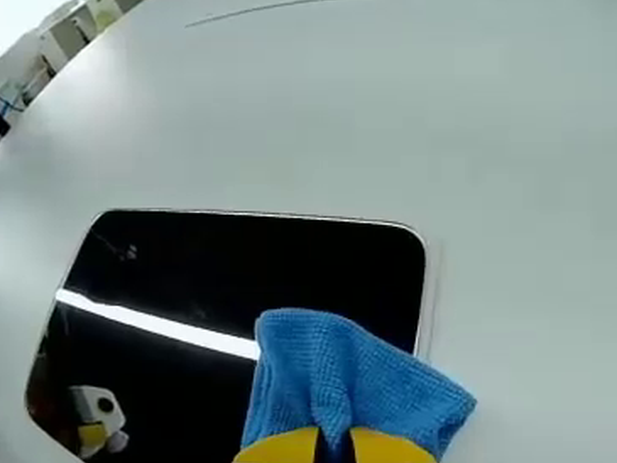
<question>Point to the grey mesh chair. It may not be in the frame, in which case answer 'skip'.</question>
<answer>skip</answer>
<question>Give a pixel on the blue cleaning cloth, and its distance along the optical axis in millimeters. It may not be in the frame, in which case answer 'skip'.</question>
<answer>(345, 381), 107 millimetres</answer>
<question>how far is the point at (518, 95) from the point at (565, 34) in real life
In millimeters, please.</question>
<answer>around 178 millimetres</answer>
